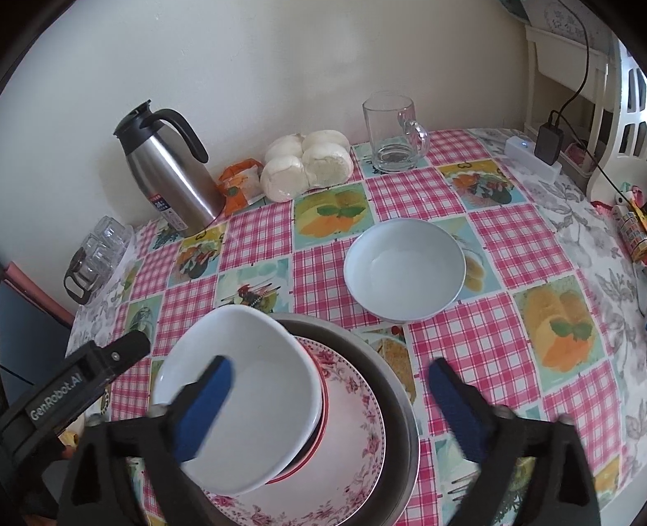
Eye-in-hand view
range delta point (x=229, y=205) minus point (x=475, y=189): 0.10 m
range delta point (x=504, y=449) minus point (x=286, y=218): -0.35 m
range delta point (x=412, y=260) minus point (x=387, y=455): 0.12 m
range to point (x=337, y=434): 0.17 m
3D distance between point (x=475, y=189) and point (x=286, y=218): 0.29 m
